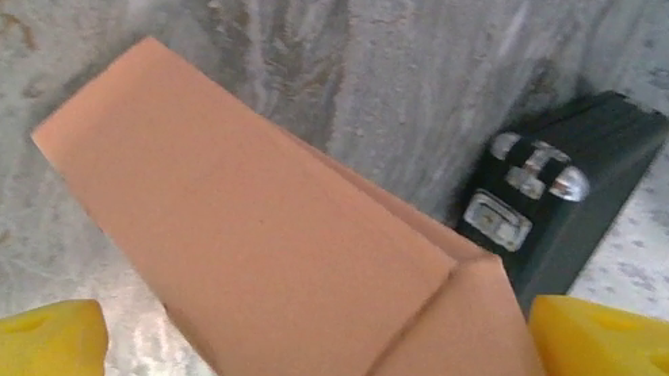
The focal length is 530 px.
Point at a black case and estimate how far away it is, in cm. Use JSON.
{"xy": [551, 184], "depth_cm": 32.2}
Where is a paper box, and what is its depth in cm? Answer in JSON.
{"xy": [359, 323], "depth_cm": 9.1}
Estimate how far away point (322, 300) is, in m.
0.095
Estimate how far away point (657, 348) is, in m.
0.069
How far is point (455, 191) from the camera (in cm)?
36.6
